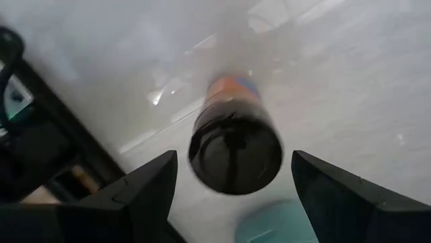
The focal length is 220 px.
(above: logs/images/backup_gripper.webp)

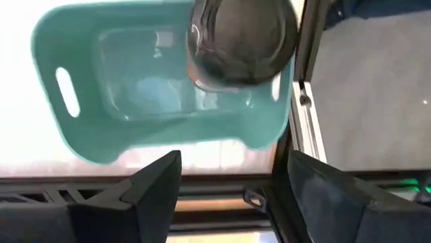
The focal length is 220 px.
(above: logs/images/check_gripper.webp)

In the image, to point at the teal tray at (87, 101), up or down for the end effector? up
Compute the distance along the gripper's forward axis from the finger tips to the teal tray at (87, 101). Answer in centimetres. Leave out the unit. 7.0
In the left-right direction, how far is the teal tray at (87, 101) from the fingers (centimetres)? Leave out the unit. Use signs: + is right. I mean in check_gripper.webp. -11.2
